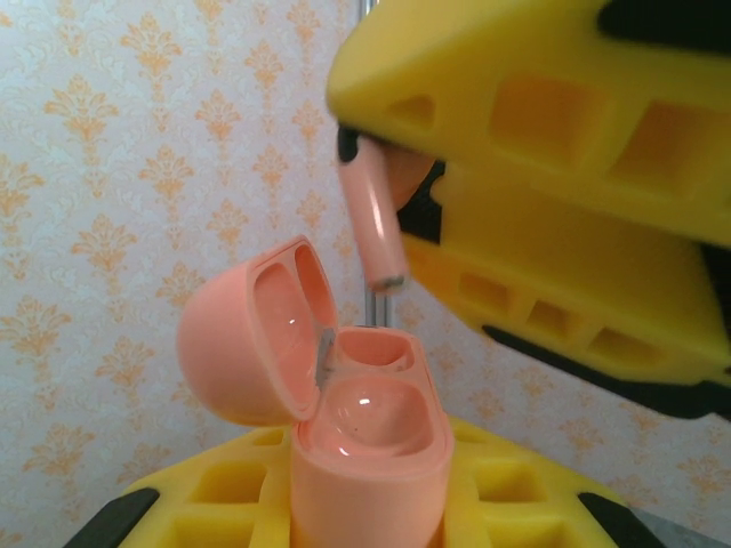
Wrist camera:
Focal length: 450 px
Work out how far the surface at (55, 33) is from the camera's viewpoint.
36.9 cm
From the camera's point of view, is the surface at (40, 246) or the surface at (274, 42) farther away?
the surface at (274, 42)
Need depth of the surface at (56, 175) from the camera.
38.5 cm
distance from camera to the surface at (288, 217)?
60.7 cm
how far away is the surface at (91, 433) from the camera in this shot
44.0 cm
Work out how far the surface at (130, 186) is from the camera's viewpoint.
43.6 cm
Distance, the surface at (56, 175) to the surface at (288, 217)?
27.8 cm
